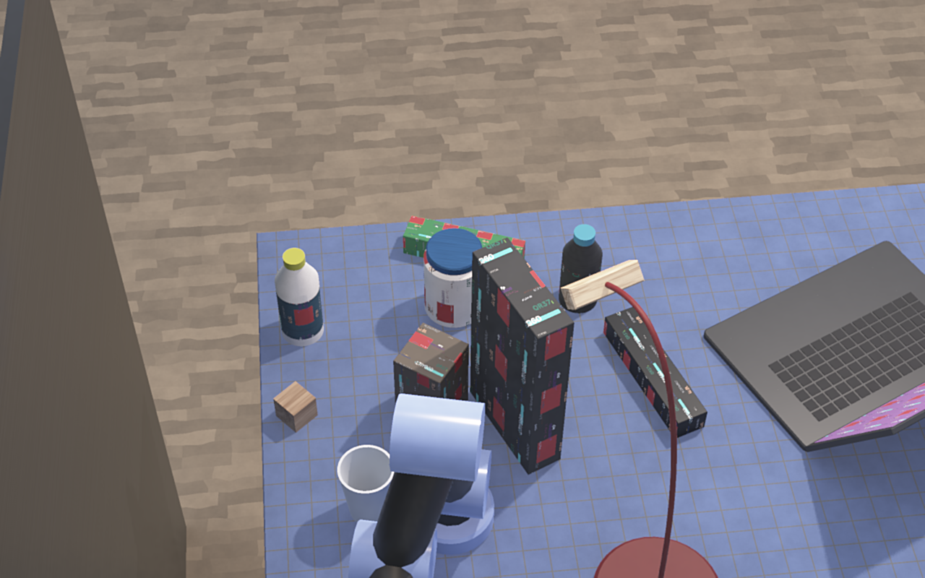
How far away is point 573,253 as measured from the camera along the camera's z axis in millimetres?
2103

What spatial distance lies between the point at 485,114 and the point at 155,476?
1461mm

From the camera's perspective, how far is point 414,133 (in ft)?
11.877

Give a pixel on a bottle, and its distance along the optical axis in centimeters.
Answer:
[579,261], 210.2 centimeters

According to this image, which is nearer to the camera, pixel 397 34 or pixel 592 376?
pixel 592 376

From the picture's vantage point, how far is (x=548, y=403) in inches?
74.70

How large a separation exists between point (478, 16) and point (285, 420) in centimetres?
207.2

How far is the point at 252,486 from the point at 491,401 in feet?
3.555

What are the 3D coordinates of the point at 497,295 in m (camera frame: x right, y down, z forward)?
(0.043, 0.008, 1.844)

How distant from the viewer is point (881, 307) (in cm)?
217.7

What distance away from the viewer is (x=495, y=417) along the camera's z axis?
6.672 ft

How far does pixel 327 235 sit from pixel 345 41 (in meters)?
1.654

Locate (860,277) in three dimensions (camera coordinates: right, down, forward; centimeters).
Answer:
(58.6, -1.8, 221.4)

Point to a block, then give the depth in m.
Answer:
(295, 407), 2.023 m

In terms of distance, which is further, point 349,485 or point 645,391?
point 645,391

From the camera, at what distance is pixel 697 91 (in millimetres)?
3721

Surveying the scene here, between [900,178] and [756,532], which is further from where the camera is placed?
[900,178]

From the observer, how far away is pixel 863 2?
155.31 inches

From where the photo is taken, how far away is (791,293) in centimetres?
219.3
